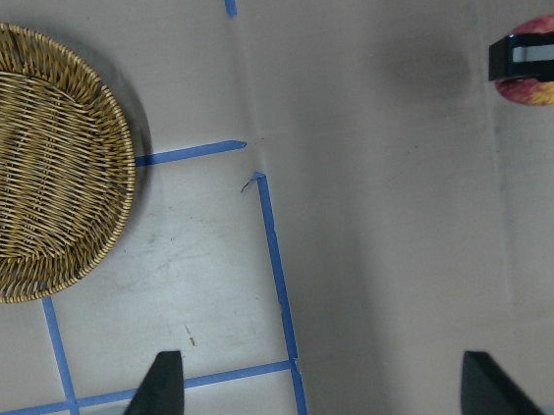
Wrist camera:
[request] What distance separates the surface at column 175, row 165 from the camera? Roughly is fine.
[reply] 45 centimetres.
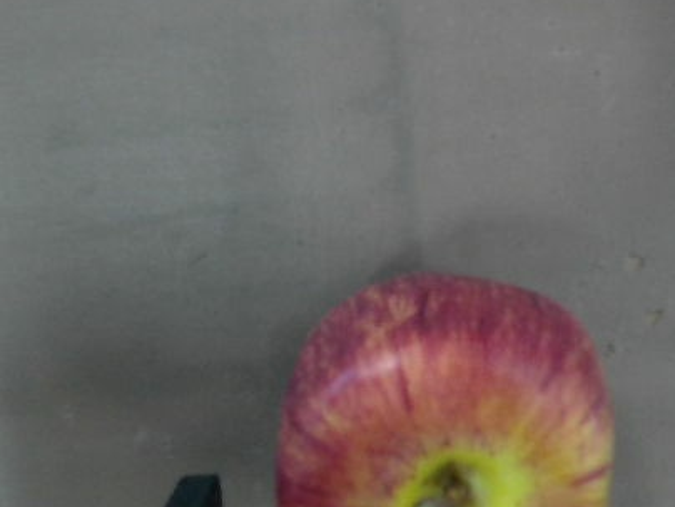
[request] What distance separates the surface at column 299, row 467 from the camera? Roughly is fine.
[reply] 12 centimetres.
